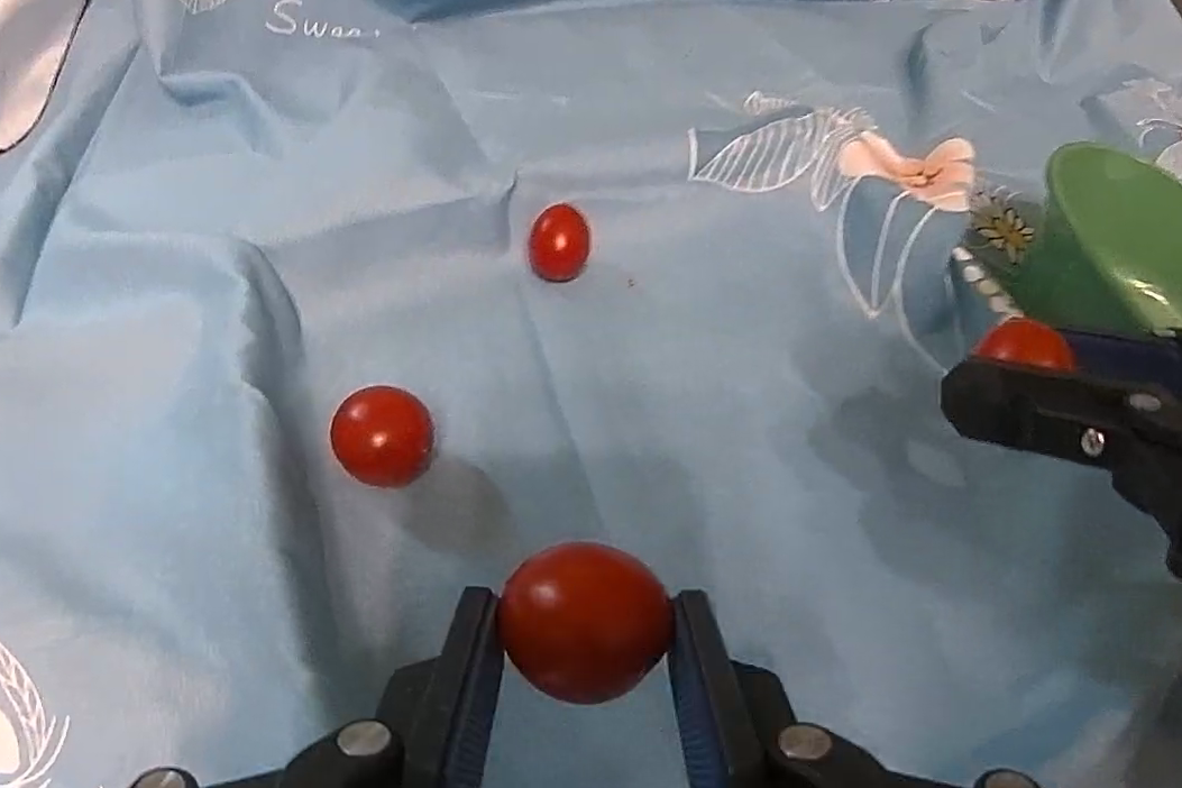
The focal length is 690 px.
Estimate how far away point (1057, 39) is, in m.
0.521
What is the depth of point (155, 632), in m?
0.165
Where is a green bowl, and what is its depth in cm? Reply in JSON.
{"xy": [1130, 253], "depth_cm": 29.6}
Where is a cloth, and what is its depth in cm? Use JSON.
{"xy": [239, 167], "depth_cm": 29.0}
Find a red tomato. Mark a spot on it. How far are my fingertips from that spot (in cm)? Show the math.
Where the fingertips would meet: at (593, 616), depth ≈ 13.1 cm
Red tomato: at (582, 613), depth ≈ 10.7 cm
Forward = object depth - fingertip depth = 10.7 - 13.1 = -2.4 cm
Right of the fingertips ≈ -0.2 cm
Down from the fingertips ≈ -0.7 cm
Straight-line distance = √(forward² + right² + down²) = √((-2.4)² + (-0.2)² + (-0.7)²) = 2.5 cm
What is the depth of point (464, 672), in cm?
9.3
